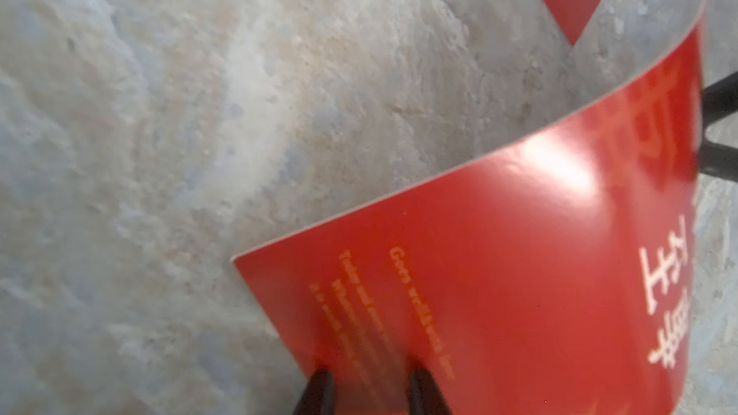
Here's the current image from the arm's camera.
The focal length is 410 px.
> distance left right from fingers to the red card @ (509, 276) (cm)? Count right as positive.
+3.1
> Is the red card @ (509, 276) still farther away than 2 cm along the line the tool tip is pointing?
No.
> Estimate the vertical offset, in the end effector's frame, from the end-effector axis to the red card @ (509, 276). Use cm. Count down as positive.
-2.3
